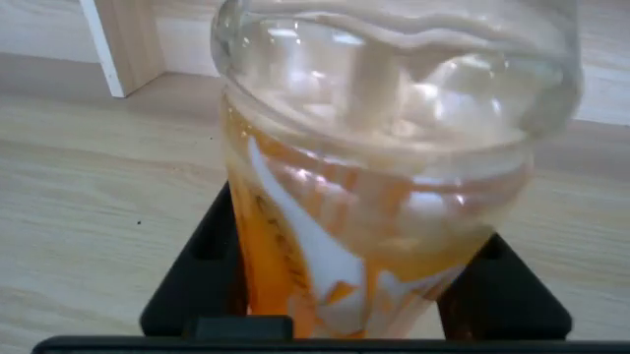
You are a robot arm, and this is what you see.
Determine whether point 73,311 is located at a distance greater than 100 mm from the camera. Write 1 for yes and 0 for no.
1

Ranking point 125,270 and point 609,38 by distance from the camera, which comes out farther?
Point 609,38

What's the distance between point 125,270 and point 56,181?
147 mm

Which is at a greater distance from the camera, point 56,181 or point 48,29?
Point 48,29

